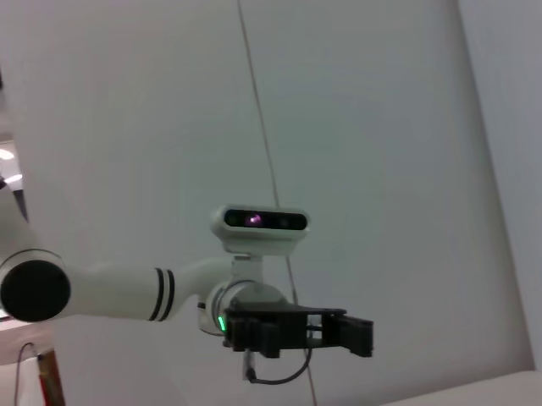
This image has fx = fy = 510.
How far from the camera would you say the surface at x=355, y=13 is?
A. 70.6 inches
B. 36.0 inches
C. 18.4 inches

B

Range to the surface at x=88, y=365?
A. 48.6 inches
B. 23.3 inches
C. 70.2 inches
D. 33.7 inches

D

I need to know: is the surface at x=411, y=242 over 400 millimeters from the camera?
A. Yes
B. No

A

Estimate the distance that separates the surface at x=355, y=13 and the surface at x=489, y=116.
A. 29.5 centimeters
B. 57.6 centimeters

A

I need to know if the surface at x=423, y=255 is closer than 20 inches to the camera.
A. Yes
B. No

B

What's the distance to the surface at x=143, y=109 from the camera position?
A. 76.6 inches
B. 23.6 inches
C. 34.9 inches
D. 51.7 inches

C

